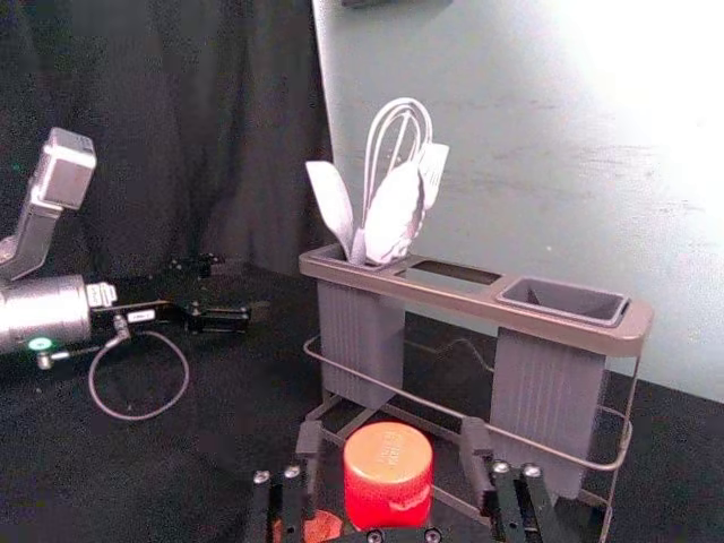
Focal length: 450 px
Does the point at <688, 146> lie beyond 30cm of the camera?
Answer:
Yes.
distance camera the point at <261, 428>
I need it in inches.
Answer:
It's 15.8in away.
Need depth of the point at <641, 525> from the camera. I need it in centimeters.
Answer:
Around 30.5cm.
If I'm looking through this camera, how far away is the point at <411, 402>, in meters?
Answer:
I'd say 0.439m.
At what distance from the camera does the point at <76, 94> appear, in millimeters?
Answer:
I'd estimate 703mm.
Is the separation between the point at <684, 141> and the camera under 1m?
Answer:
Yes.
